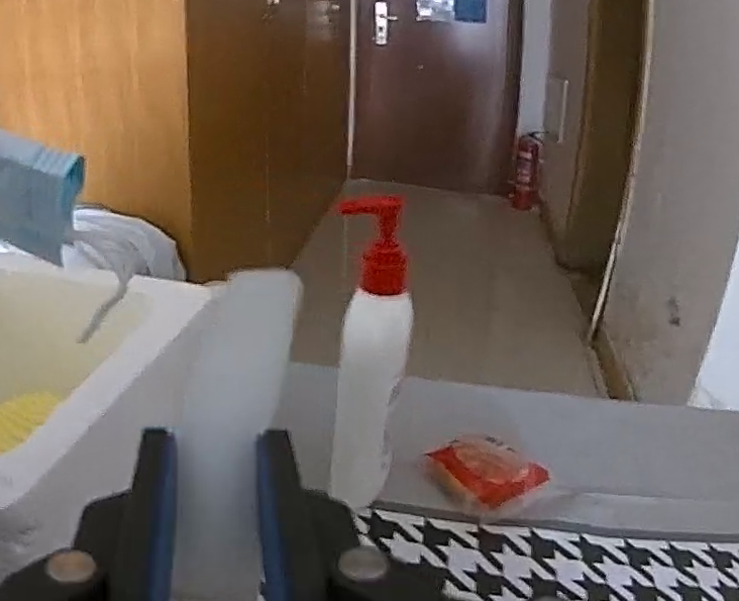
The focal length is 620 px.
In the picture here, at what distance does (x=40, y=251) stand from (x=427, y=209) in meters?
3.331

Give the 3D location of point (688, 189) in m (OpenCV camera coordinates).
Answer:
(0.869, -0.279, 1.483)

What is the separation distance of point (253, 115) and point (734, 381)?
155.2 cm

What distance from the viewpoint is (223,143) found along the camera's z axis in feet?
5.233

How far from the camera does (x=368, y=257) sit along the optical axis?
34.7 cm

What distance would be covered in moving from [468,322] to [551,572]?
6.402 ft

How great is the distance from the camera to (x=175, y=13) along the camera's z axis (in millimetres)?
1231

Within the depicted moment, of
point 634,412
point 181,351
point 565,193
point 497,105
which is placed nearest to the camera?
point 181,351

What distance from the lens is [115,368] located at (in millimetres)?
233

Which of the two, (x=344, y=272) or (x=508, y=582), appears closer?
(x=508, y=582)

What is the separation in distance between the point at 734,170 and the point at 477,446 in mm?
1153

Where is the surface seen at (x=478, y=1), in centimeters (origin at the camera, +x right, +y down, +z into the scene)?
(73.0, -174.2, 336.7)

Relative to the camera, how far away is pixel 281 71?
6.813 feet

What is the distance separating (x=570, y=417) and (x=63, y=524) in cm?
42.6

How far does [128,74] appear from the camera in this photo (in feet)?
4.273

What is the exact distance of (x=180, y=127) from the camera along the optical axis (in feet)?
4.433

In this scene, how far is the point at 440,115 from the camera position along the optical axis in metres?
3.687

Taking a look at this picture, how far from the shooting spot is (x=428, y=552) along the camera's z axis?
365mm

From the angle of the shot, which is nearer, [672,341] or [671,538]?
[671,538]

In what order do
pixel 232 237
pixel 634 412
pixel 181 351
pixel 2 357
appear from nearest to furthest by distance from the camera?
pixel 181 351 < pixel 2 357 < pixel 634 412 < pixel 232 237

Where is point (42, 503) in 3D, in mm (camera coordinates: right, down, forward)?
(-103, 68, 173)

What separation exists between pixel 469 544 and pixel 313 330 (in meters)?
1.788

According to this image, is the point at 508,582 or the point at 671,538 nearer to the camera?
the point at 508,582
